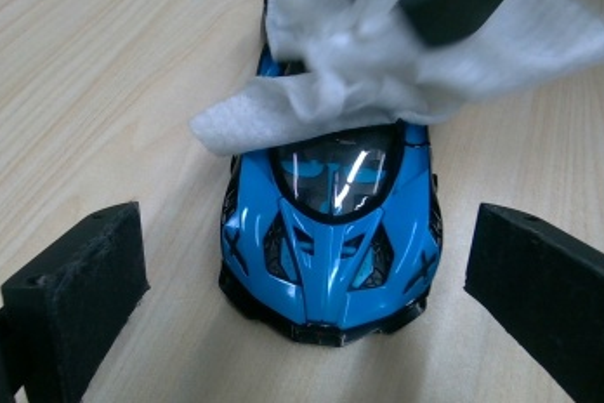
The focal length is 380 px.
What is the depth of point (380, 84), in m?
0.11
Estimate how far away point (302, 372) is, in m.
0.12
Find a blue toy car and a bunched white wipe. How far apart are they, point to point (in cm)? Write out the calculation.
Blue toy car: at (334, 238), depth: about 11.4 cm
Bunched white wipe: at (389, 82), depth: about 10.7 cm
Gap across the image: about 4.7 cm
Depth gap = 11.4 - 10.7 = 0.7 cm
Total distance = sqrt(gap across the image^2 + depth gap^2) = sqrt(4.7^2 + 0.7^2) = 4.8 cm
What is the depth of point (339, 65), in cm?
10.6
